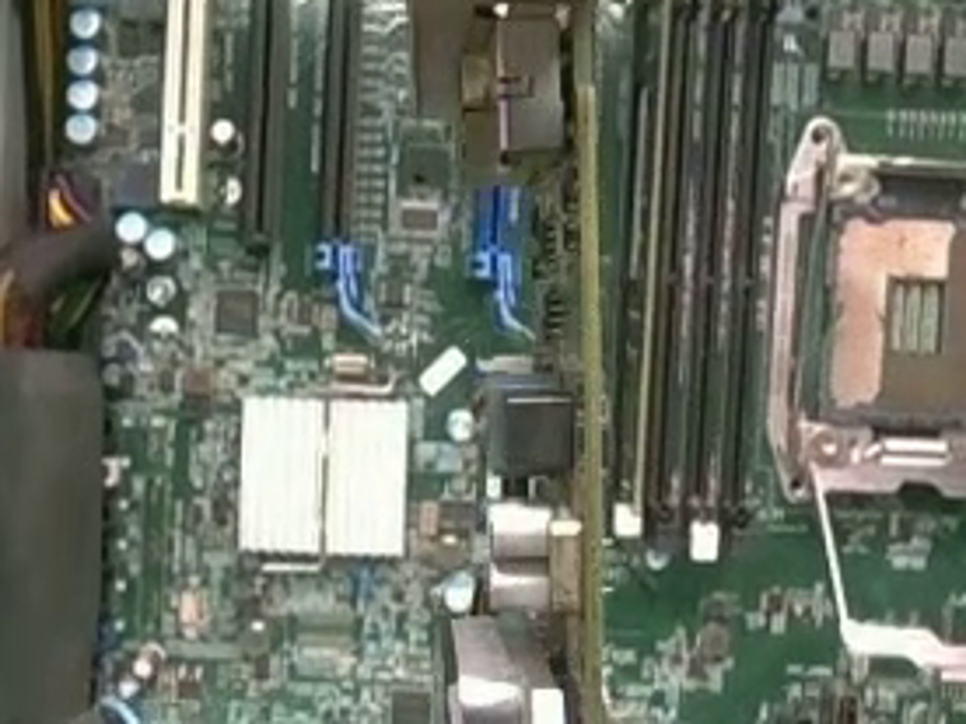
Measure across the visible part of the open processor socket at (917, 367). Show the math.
Actual size ≈ 13.7 cm
Endpoints: (905, 157), (936, 674)
Apparent size = √((936 − 905)² + (674 − 157)²) = 518 px
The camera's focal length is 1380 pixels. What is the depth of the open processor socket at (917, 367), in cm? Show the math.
Depth = focal length × actual size / apparent size = 1380 × 13.7 / 518 = 36.5 cm
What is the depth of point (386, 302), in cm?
36.9
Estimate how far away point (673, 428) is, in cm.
37.1
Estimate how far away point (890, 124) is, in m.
0.369
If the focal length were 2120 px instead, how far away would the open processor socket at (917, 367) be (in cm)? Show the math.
Depth = focal length × actual size / apparent size = 2120 × 13.7 / 518 = 56.1 cm
